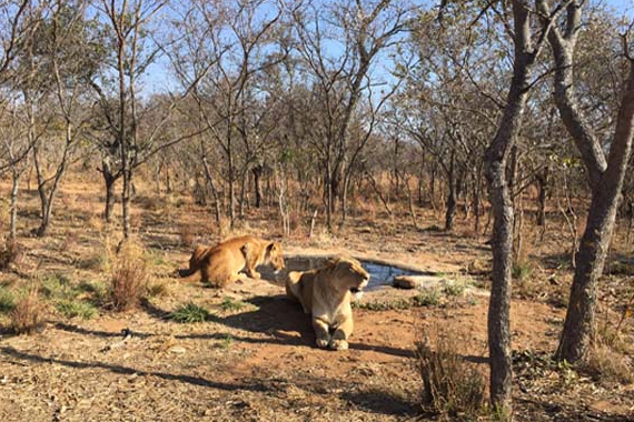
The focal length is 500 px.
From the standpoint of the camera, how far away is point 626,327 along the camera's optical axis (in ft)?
21.5

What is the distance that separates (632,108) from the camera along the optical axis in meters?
4.78

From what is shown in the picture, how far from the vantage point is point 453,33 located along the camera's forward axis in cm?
1086

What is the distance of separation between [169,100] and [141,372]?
50.3 feet

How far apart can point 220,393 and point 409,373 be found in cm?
192

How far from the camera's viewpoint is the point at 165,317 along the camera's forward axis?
684 cm

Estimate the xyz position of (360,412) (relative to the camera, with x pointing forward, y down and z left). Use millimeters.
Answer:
(4270, 1727, -376)

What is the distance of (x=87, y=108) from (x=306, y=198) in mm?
9511

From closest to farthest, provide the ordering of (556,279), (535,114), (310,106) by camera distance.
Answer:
(556,279) < (535,114) < (310,106)

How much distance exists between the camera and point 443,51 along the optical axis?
11984mm

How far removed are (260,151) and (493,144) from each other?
58.2ft

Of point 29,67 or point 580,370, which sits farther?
point 29,67

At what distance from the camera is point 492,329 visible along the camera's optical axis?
4005 mm

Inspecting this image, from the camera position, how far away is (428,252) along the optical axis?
13275 mm

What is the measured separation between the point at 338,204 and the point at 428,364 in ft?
67.2

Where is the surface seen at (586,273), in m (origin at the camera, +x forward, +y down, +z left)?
(5.03, 0.63, -2.72)

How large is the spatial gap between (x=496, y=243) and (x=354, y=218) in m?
17.7

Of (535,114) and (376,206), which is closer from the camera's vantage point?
(535,114)

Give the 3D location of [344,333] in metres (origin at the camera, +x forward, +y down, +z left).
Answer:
(6.02, 1.48, -0.33)

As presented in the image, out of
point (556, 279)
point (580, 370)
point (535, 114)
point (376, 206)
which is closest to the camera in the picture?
point (580, 370)

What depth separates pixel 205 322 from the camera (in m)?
6.70

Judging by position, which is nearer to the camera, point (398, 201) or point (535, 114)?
point (535, 114)

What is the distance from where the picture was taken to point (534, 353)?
547 cm
